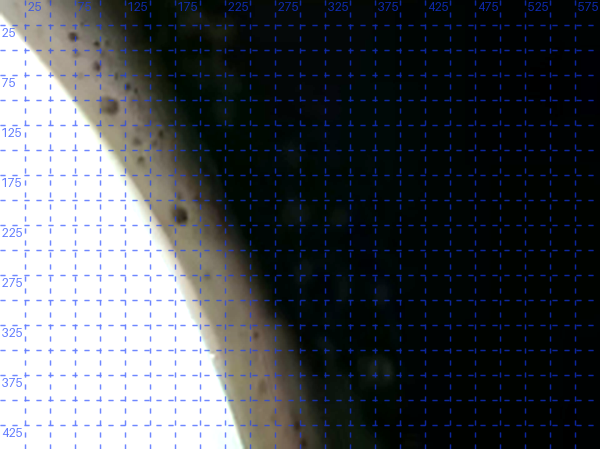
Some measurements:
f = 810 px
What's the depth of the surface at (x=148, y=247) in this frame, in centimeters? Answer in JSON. {"answer_cm": 9.3}
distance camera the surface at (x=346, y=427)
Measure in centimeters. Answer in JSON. {"answer_cm": 9.5}
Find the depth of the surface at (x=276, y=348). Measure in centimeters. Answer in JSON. {"answer_cm": 9.4}
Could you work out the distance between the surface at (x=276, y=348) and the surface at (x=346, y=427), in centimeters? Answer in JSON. {"answer_cm": 1.3}
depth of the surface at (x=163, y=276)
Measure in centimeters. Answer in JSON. {"answer_cm": 9.4}
